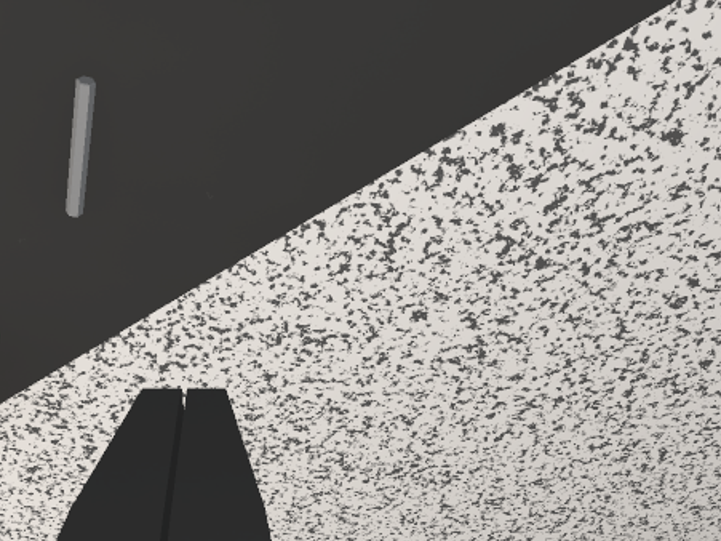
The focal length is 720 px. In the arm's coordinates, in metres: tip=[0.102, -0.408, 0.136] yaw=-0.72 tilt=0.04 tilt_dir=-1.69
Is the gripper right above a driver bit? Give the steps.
Driver bit: at (80, 144)
Spot straight below the gripper: (201, 100)
Error right in the picture ≈ -0.029 m
Error up in the picture ≈ -0.009 m
Picture right, in the arm's axes = (cos(yaw), sin(yaw)) = (cos(-0.72), sin(-0.72)) = (0.752, -0.659)
Picture up, in the arm's axes = (-sin(yaw), cos(yaw)) = (0.659, 0.752)
Move = error right × picture right + error up × picture up = -0.029 × (0.752, -0.659) + (-0.009) × (0.659, 0.752) = (-0.028, 0.012) m
Target = tip + move = (0.102, -0.408) + (-0.028, 0.012) = (0.074, -0.396) m
Length of the move = √((-0.028)² + 0.012²) = 0.030 m
Lined up (within 0.02 m)? 0.030 ≥ 0.02, so no
